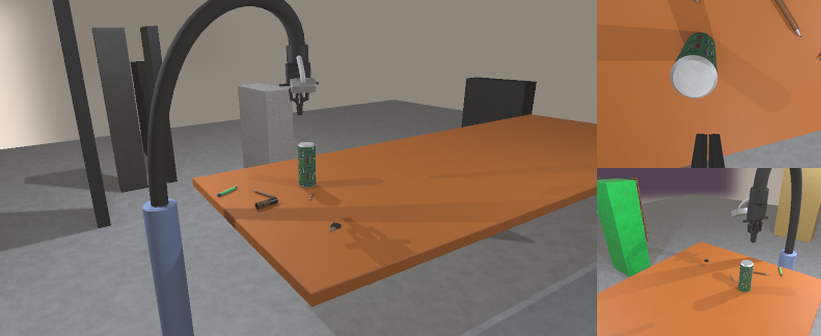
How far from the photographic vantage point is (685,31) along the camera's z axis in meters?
0.296

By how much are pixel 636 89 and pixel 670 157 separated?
201mm

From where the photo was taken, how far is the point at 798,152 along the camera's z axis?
1.322m

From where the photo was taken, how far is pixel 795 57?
1.033 feet

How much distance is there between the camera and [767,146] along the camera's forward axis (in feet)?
4.256

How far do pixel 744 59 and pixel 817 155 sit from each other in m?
1.411

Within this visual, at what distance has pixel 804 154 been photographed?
133.1cm

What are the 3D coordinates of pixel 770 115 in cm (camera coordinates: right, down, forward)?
(13.3, 6.7, 37.5)

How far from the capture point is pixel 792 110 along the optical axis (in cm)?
36.8

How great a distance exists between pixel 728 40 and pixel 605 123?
1.073 ft

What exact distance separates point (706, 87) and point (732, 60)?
0.142 m

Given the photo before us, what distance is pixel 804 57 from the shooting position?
1.032 feet

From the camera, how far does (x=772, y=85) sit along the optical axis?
34.2 cm

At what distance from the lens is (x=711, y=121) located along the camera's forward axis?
384 mm

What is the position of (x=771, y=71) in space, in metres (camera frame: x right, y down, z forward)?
(0.119, -0.024, 0.328)

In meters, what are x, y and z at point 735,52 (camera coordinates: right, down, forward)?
(0.048, -0.056, 0.312)
